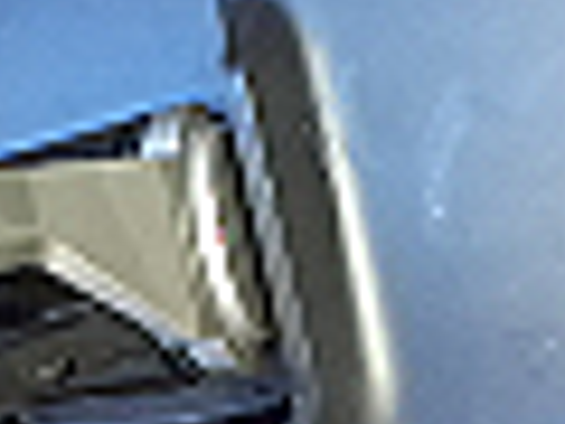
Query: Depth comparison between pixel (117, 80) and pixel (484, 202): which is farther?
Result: pixel (117, 80)
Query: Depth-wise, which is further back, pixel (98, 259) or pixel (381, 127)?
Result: pixel (381, 127)
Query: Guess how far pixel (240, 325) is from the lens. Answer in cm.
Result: 35.6 centimeters
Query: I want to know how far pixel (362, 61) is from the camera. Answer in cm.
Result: 40.9 centimeters
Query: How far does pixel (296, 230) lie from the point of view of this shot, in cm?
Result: 40.9 centimeters
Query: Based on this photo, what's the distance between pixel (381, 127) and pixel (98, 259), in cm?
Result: 17.7 centimeters
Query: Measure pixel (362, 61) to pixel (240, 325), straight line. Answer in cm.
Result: 14.1 centimeters
